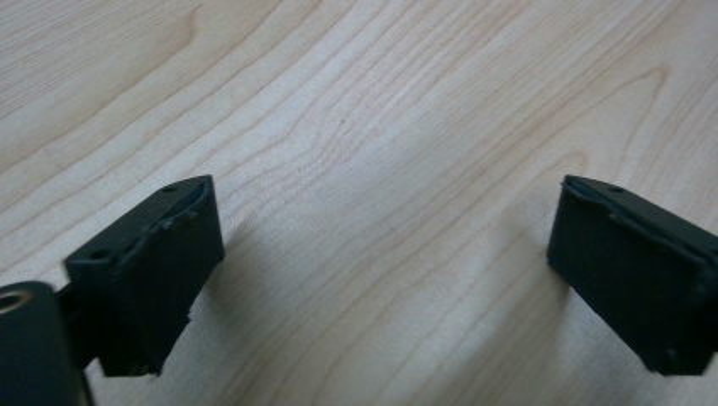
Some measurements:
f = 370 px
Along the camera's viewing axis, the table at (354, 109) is 5 inches out.
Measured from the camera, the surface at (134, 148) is 4 inches away.
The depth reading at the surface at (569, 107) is 5 inches.
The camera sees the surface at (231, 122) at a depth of 4 inches.
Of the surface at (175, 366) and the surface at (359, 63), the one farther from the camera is the surface at (359, 63).
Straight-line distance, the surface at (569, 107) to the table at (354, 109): 3 inches.
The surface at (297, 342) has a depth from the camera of 3 inches.
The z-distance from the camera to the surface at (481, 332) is 4 inches.
